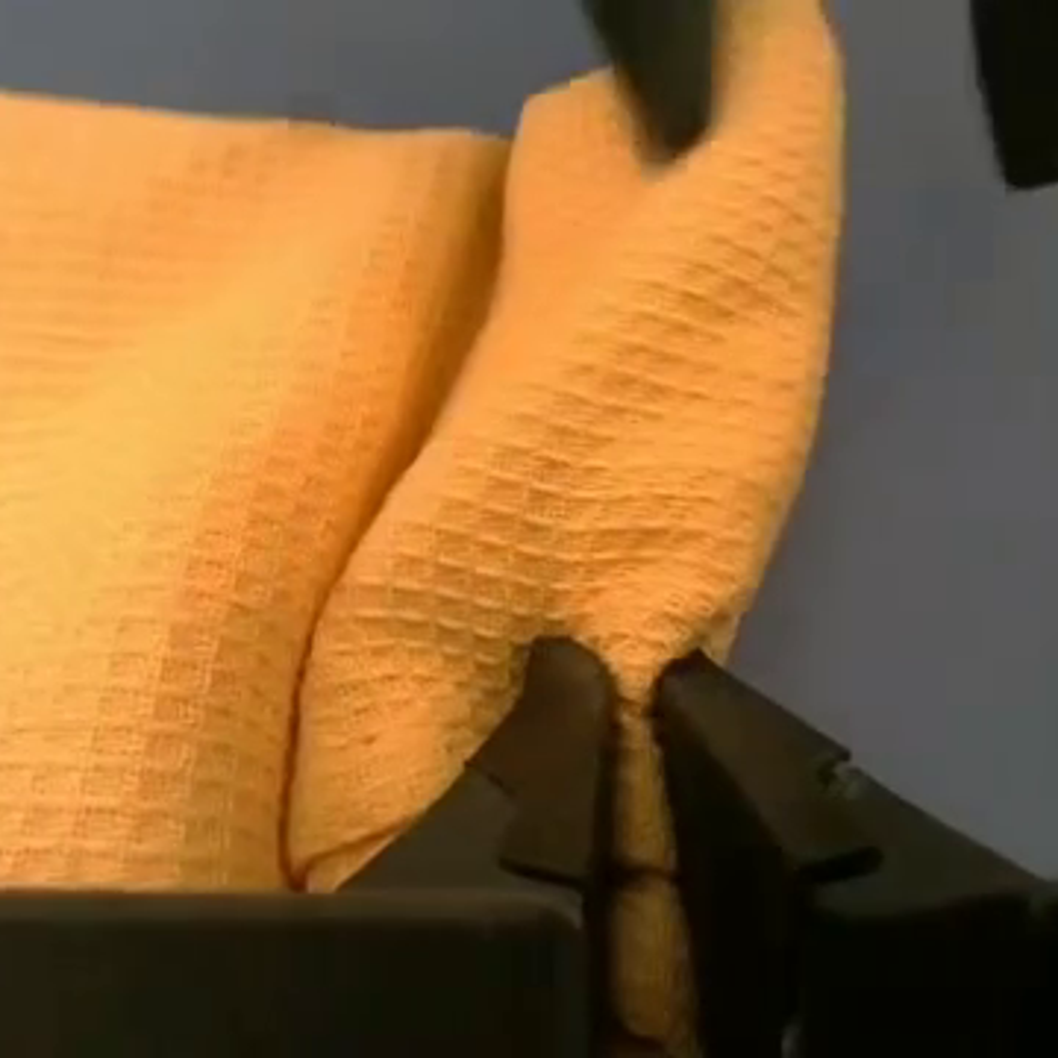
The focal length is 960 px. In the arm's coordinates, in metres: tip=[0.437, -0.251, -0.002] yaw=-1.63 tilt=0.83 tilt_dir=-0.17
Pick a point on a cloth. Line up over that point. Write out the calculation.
Cloth: at (142, 424)
Spot straight below the gripper: (616, 709)
Error right in the picture: about -0.058 m
Error up in the picture: about 0.030 m
Picture right, in the arm's axes = (cos(yaw), sin(yaw)) = (cos(-1.63), sin(-1.63)) = (-0.059, -0.998)
Picture up, in the arm's axes = (-sin(yaw), cos(yaw)) = (0.998, -0.059)
Move = error right * picture right + error up * picture up = -0.058 * (-0.059, -0.998) + 0.030 * (0.998, -0.059) = (0.033, 0.056) m
Goal = tip + move = (0.437, -0.251) + (0.033, 0.056) = (0.470, -0.195) m
Distance to move = sqrt(0.033^2 + 0.056^2) = 0.065 m
Lined up before moving (within 0.02 m)? 0.065 >= 0.02, so no
